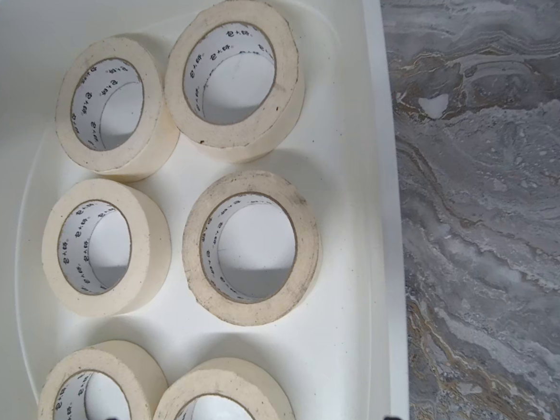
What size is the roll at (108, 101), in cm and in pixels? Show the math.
True span ≈ 12.9 cm
Opposite edges: (90, 45), (133, 180)
Apparent span = √((133 - 90)² + (180 - 45)²) = 142 px
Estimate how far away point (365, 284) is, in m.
0.253
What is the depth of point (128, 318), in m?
0.312
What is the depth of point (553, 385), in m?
0.226
